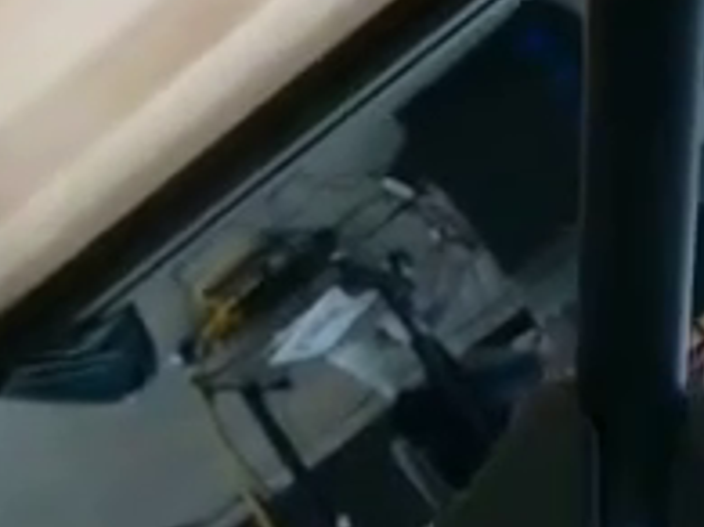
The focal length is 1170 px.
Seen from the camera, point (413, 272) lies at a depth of 3.55 meters.
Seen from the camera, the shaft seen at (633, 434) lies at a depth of 0.10 meters.
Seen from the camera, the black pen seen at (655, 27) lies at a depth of 0.09 meters.
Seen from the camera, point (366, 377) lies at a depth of 3.76 meters.
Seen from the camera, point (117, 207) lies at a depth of 0.44 meters.
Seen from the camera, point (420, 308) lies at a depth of 3.56 meters.
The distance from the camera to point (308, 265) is 3.49 meters.
